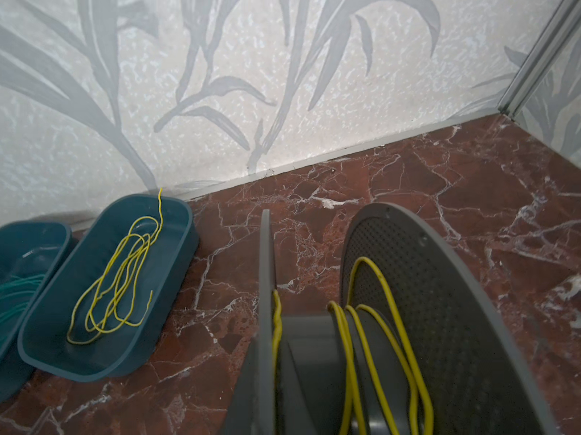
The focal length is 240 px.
**Question:** The spot at pixel (96, 337) is how far from the spot at pixel (445, 343)? Answer in mm. Return JSON.
**Answer:** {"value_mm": 417}

**Question:** what's the gap in depth from the spot at pixel (442, 376) to the spot at pixel (59, 74)
Answer in mm. Return JSON.
**Answer:** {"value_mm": 209}

**Question:** How far back from the lens is the spot at pixel (96, 337)? Answer in mm. Return JSON.
**Answer:** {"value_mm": 322}

**Question:** Find the distance between the spot at pixel (445, 343) and the camera. Answer in mm. Return JSON.
**Answer:** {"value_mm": 93}

**Question:** distance camera the spot at pixel (336, 345)
Answer in mm. Return JSON.
**Answer:** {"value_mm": 122}

**Question:** Would the spot at pixel (250, 232) be more than 1000 mm from the camera in this shot? Return JSON.
**Answer:** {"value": false}

**Question:** Check whether the distance from the camera to the spot at pixel (93, 388) exceeds 720 mm. Return JSON.
**Answer:** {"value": false}

